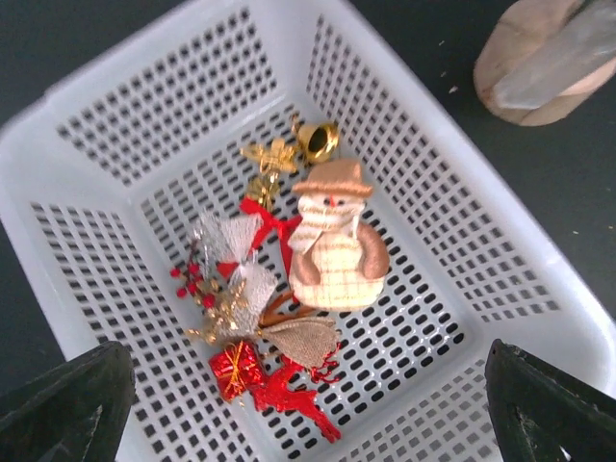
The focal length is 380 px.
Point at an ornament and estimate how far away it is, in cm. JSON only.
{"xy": [341, 257], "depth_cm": 30.3}
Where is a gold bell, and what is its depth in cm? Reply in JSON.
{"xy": [318, 140], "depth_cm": 32.6}
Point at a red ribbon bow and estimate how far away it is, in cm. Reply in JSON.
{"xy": [285, 226], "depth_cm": 32.1}
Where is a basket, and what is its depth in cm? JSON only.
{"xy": [127, 148], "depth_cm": 30.9}
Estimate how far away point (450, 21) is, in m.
0.357
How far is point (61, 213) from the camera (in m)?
0.268
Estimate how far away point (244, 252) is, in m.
0.309
